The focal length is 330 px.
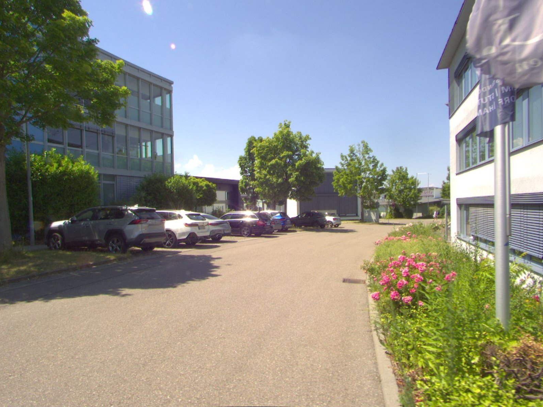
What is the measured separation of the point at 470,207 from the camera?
1655 cm

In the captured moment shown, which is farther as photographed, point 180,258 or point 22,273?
point 180,258

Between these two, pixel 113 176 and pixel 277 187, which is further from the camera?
pixel 277 187

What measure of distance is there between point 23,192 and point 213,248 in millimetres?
8259

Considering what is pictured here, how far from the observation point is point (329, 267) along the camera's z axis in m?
9.97

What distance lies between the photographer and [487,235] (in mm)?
13590

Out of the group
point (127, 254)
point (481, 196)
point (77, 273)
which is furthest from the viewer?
point (481, 196)

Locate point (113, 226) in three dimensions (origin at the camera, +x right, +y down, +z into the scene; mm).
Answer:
(-5254, 735, 10813)

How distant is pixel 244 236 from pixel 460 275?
15162 mm

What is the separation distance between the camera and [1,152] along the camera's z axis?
8.71 meters

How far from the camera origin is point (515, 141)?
3.30m

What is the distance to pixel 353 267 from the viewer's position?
33.1ft

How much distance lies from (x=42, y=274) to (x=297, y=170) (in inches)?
820

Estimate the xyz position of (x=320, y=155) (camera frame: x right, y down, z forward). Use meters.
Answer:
(3.95, -3.73, 27.13)

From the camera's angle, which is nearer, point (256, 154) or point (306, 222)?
point (256, 154)

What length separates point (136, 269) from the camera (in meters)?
8.72

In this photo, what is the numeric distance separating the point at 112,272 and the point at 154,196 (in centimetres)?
1436

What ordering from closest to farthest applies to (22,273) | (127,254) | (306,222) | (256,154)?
1. (22,273)
2. (127,254)
3. (256,154)
4. (306,222)

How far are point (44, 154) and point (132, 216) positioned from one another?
860cm

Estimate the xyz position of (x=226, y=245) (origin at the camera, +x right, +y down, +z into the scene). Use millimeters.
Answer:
(-2083, 1856, 15355)

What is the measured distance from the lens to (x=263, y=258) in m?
11.5

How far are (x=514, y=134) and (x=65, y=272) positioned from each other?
8.82 metres

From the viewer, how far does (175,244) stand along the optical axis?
1308 cm
